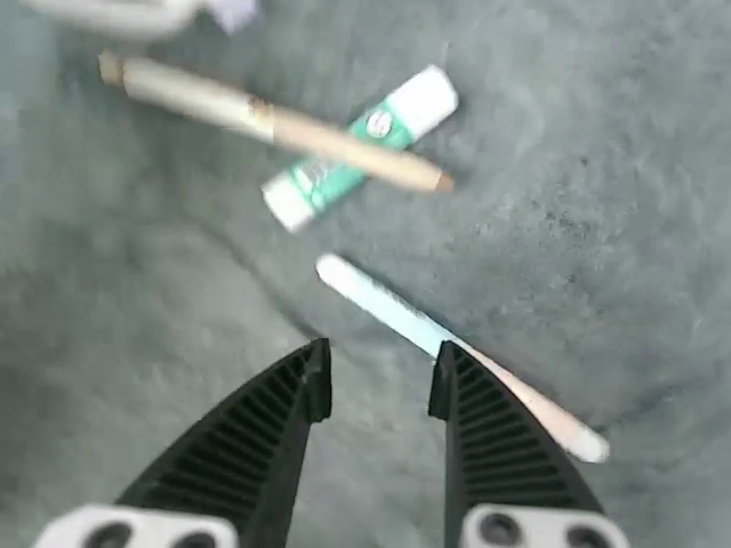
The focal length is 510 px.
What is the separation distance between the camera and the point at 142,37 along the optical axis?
8.00 inches

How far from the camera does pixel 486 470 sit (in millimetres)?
89

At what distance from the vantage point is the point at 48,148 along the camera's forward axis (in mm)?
204

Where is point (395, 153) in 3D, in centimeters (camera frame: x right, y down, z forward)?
(0.7, -4.4, 18.4)

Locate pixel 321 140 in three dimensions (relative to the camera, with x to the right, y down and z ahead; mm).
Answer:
(-19, -48, 185)

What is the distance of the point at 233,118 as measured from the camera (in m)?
0.194

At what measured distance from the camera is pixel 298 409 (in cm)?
11.0

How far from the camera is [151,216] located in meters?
0.207

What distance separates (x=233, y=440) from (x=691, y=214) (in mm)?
207

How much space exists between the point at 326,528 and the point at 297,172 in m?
0.147

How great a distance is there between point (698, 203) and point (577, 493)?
180 mm

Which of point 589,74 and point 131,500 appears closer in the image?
point 131,500

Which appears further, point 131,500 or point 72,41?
point 72,41

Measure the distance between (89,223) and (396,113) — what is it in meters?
0.129

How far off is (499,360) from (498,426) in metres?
0.120

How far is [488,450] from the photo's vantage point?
93mm

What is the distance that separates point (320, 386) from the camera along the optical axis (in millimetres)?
121

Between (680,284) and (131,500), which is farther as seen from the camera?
(680,284)

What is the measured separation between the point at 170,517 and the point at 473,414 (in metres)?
0.058

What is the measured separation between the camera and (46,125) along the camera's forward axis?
0.204 meters

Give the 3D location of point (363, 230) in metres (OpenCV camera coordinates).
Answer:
(-0.005, -0.018, 0.211)
